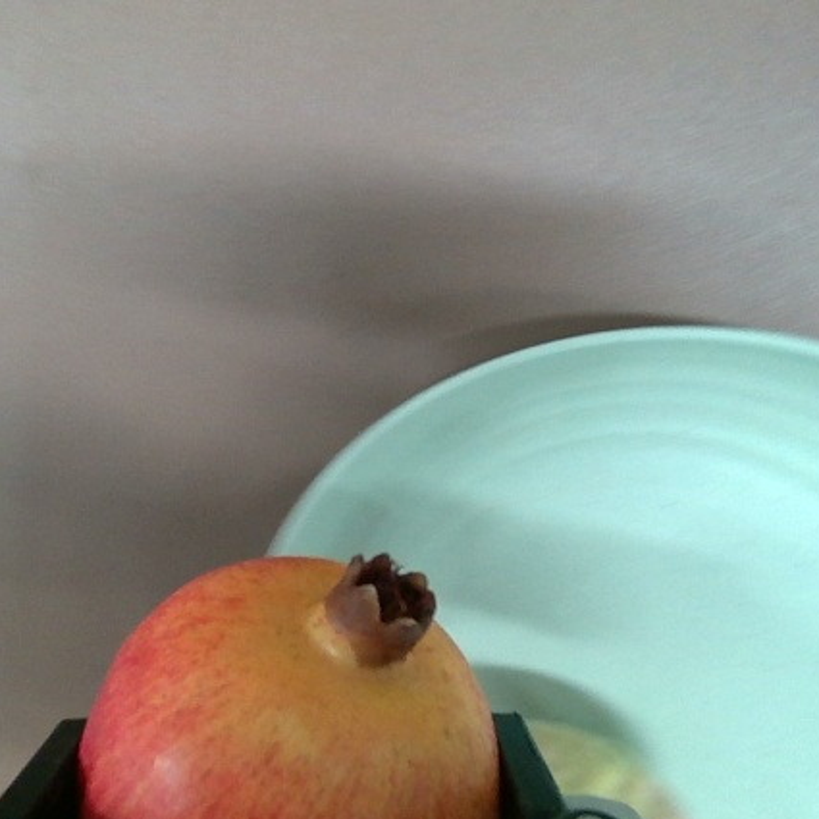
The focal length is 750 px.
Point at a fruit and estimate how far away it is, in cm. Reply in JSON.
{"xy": [288, 750], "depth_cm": 10.9}
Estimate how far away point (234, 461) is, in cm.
23.7
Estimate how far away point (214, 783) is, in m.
0.108
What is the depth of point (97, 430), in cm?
24.8
